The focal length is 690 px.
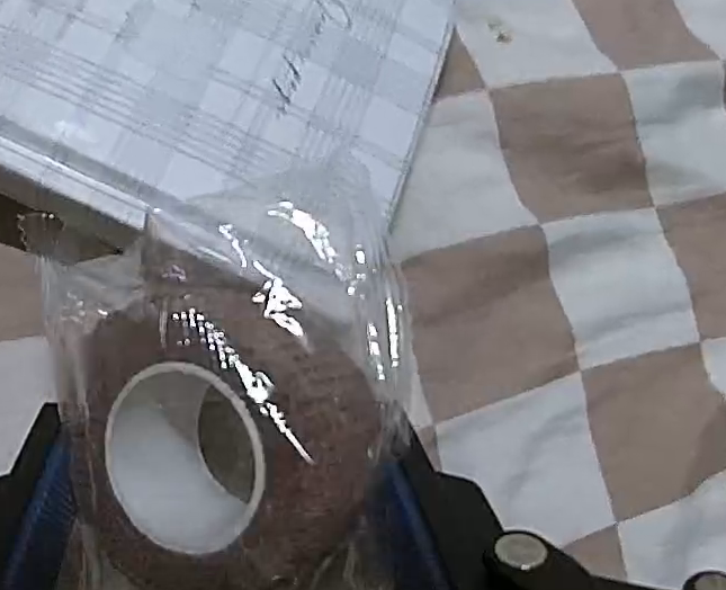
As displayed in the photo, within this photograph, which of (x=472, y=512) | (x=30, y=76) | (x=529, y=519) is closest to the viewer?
(x=472, y=512)

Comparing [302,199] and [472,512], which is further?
[302,199]

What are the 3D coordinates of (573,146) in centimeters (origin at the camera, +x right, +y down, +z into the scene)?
(5.5, -3.6, 17.0)

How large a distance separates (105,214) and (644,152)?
136 mm

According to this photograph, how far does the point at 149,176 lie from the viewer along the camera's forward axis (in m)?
0.128

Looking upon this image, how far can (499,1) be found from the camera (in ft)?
0.583

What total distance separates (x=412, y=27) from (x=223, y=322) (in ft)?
0.302

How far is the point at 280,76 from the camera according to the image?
0.142 m

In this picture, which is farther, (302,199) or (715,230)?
(715,230)

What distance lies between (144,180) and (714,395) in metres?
0.147

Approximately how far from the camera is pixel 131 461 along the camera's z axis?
0.327ft

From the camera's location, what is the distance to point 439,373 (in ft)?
0.501

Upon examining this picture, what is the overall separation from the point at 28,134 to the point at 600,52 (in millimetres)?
149

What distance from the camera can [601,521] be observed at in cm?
15.1

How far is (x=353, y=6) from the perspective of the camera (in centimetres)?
15.2

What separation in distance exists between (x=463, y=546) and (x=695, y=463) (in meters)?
0.101

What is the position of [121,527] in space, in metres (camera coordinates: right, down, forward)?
(-0.036, 0.036, 0.098)

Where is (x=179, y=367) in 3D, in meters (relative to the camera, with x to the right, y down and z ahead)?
(-0.028, 0.011, 0.102)

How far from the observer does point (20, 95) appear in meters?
0.121

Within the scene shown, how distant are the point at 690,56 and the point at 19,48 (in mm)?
181

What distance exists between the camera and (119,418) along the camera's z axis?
10.1 centimetres

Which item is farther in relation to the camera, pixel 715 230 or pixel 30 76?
pixel 715 230

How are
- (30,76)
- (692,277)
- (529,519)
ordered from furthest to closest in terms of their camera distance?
(692,277) > (529,519) > (30,76)
